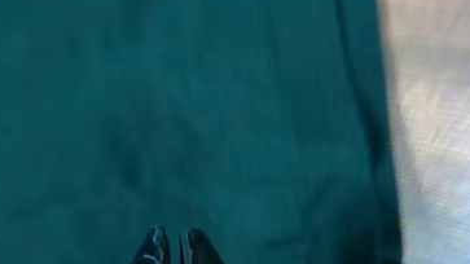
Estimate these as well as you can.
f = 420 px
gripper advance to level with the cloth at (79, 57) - 0.125 meters
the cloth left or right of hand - left
